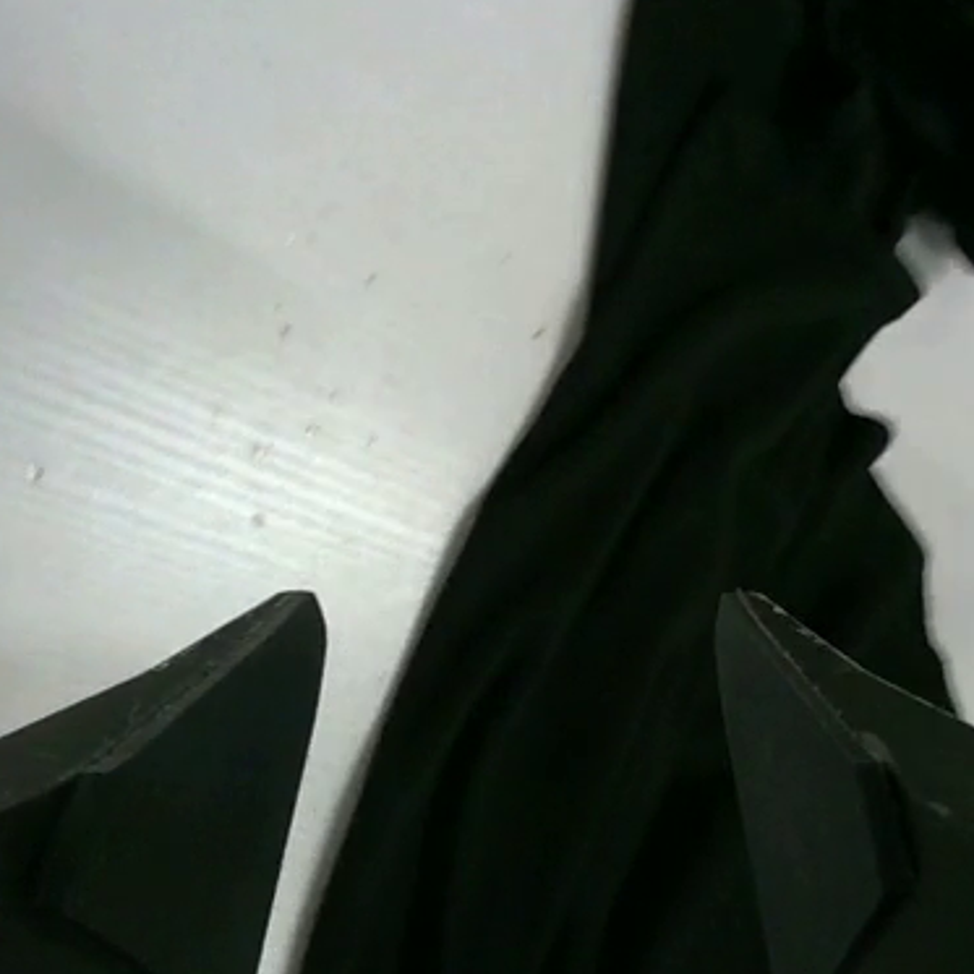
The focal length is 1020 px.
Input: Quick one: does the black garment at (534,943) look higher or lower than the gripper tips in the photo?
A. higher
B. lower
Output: B
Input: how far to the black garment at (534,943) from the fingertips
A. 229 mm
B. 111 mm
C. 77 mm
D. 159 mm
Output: D
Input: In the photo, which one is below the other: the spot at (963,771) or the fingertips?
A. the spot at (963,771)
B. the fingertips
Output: A
